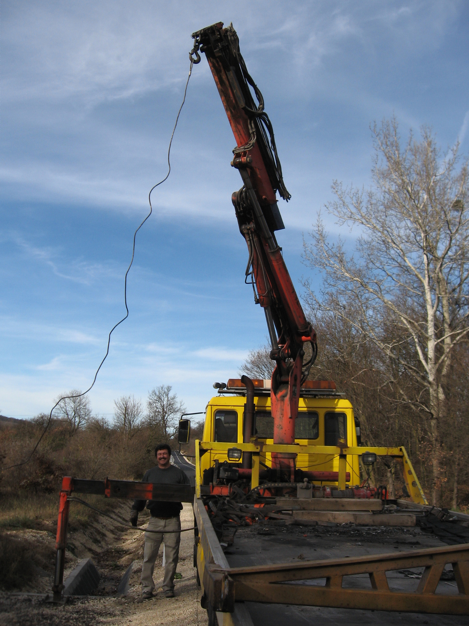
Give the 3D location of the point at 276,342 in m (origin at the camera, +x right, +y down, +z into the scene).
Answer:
(0.63, 0.44, 7.43)

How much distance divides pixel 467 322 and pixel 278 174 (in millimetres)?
11923

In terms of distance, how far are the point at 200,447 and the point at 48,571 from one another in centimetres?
478

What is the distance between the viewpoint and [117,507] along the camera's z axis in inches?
788

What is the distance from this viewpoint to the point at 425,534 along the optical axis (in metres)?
4.54

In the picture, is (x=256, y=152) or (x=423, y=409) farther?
(x=423, y=409)

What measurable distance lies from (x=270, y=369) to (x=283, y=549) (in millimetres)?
31247

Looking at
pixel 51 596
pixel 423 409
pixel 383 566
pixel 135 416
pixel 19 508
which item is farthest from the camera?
pixel 135 416

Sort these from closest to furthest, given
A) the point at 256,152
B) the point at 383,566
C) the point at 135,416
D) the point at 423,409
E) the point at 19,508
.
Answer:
the point at 383,566 < the point at 256,152 < the point at 19,508 < the point at 423,409 < the point at 135,416

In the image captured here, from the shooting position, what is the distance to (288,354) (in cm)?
747

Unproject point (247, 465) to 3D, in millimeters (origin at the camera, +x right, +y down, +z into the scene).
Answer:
(191, 2228, 7277)

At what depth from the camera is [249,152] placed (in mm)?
6645

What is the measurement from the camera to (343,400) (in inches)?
327

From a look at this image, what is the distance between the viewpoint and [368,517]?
16.3 feet

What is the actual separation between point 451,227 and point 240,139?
12.4m

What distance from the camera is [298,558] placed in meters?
3.45

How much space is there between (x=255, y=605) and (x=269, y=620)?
313mm

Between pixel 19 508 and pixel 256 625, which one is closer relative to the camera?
pixel 256 625

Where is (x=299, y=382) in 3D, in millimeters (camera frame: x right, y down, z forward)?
(968, 1026, 7371)

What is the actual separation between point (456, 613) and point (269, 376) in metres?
33.2

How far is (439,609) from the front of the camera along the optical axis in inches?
89.4

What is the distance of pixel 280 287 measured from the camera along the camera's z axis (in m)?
7.32

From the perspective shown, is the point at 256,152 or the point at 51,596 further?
the point at 256,152
